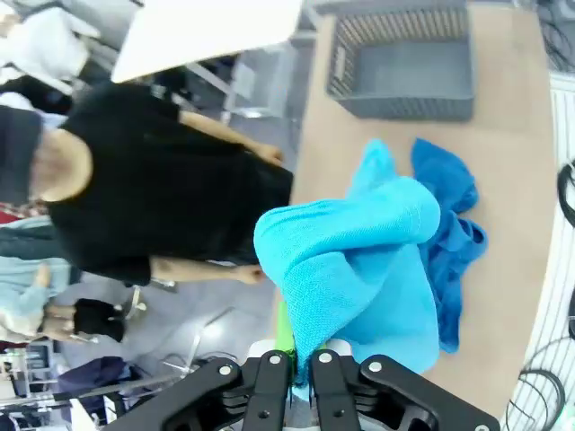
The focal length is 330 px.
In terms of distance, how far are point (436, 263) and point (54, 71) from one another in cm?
298.4

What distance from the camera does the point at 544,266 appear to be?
48.3 centimetres

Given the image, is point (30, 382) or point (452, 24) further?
point (30, 382)

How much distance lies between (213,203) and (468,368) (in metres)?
0.684

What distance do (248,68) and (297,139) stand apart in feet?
2.293

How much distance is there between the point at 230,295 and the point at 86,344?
8.342 ft

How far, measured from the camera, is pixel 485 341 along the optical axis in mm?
526

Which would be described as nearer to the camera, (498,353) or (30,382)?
(498,353)

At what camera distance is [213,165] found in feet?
2.543

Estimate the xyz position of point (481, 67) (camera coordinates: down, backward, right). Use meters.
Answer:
(-0.328, -0.581, 0.422)

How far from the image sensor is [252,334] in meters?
1.855

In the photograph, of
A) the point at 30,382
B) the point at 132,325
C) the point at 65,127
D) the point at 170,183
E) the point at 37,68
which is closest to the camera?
the point at 65,127

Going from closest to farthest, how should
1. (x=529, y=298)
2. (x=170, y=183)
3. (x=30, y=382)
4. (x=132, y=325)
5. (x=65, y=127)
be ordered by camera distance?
(x=529, y=298) → (x=65, y=127) → (x=170, y=183) → (x=132, y=325) → (x=30, y=382)

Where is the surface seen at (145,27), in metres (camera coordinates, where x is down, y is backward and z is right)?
(-1.003, -1.410, -0.770)

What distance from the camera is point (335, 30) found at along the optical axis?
2.125 feet

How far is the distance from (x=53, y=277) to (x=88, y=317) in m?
1.184

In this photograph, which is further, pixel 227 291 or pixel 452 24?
pixel 227 291

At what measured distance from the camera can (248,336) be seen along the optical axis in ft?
6.128

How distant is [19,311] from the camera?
3.957 ft

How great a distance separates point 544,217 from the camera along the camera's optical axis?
0.493m

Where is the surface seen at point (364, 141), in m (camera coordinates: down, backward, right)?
(-0.170, -0.716, 0.169)

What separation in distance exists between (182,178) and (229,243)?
0.234 metres

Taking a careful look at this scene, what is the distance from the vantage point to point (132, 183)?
62.9 centimetres
